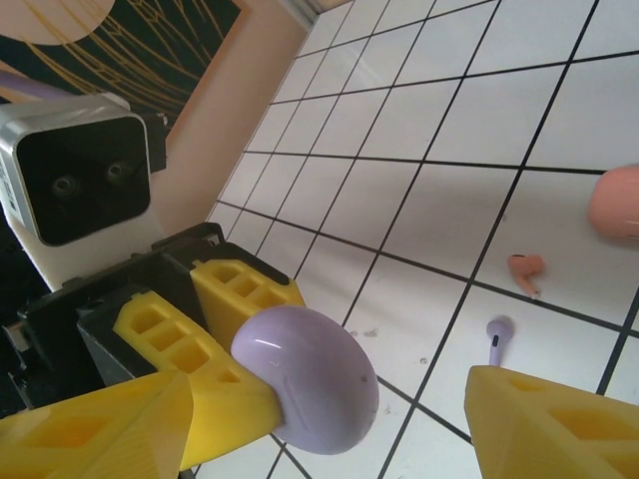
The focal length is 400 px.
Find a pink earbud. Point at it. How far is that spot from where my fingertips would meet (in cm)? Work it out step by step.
Where the fingertips would meet: pixel (327, 389), depth ≈ 9.3 cm
Pink earbud: pixel (526, 271), depth ≈ 26.6 cm
Forward = object depth - fingertip depth = 26.6 - 9.3 = 17.3 cm
Right of the fingertips ≈ 13.8 cm
Down from the fingertips ≈ -1.5 cm
Straight-line distance = √(forward² + right² + down²) = √(17.3² + 13.8² + (-1.5)²) = 22.2 cm
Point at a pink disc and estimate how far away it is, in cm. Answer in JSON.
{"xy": [620, 200], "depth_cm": 23.3}
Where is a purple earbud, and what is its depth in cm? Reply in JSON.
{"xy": [496, 334], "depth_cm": 25.9}
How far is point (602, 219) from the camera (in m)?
0.239
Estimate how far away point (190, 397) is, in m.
0.092
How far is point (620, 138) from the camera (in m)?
0.267
